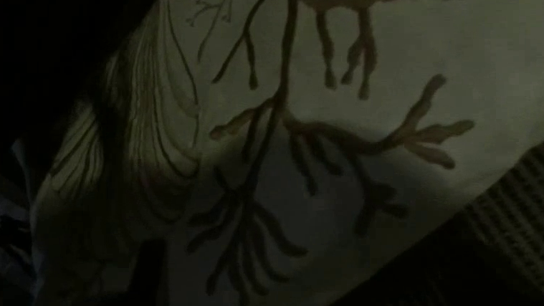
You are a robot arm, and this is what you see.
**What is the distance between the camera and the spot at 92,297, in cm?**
21.5 centimeters.

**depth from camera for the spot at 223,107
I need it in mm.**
200 millimeters.

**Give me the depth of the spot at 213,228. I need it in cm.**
18.7 centimeters.

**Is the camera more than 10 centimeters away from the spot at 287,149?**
Yes.

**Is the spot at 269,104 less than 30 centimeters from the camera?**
Yes.

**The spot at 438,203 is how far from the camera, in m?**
0.159 meters.

